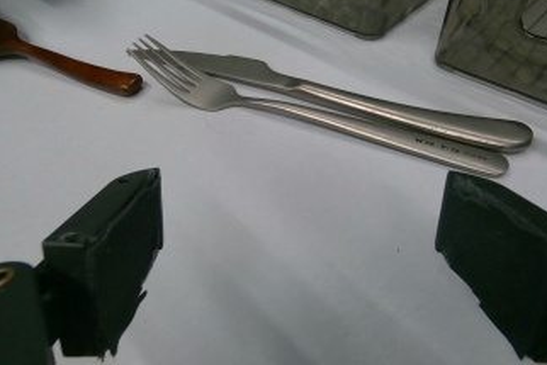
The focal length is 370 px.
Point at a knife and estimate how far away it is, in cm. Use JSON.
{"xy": [500, 134], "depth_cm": 15.9}
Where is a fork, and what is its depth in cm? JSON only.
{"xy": [196, 89], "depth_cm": 20.8}
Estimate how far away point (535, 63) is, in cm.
16.4
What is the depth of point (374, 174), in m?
0.159
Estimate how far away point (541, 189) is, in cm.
14.4
